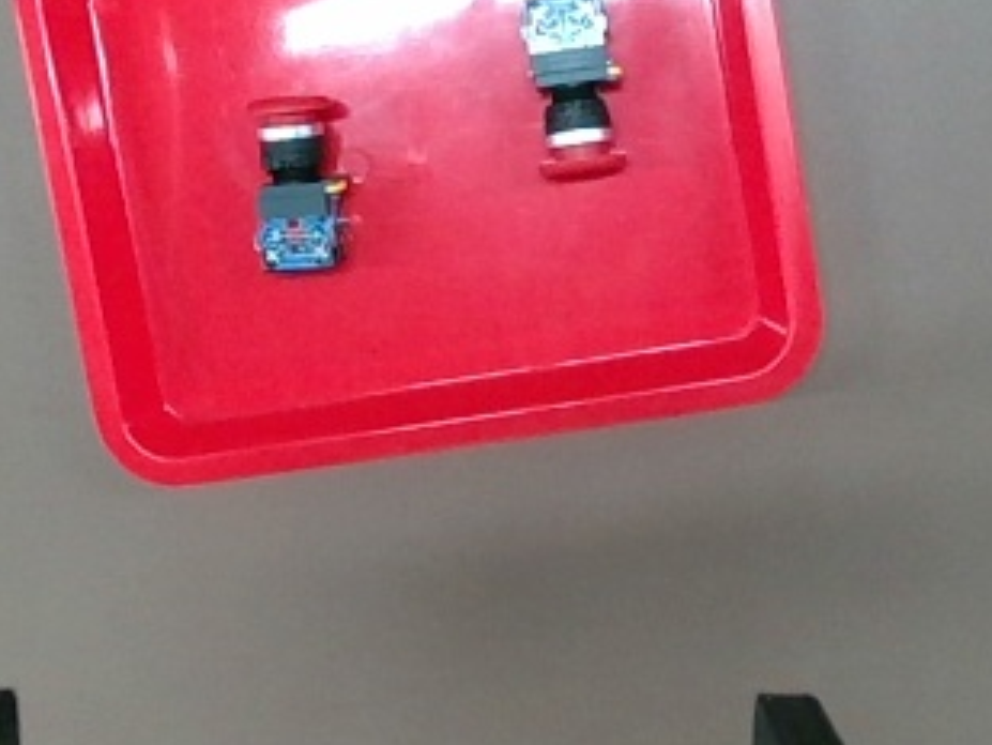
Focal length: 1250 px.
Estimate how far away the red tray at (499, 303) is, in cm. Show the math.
Real size ≈ 33.0 cm
Edges: (55, 210), (786, 84)
Apparent size = √((786 - 55)² + (210 - 84)²) = 742 px
Depth = focal length · real size / apparent size = 1250 · 33.0 / 742 = 55.6 cm
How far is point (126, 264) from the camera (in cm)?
58.9
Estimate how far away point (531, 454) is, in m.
0.583
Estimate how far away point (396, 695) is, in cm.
60.2
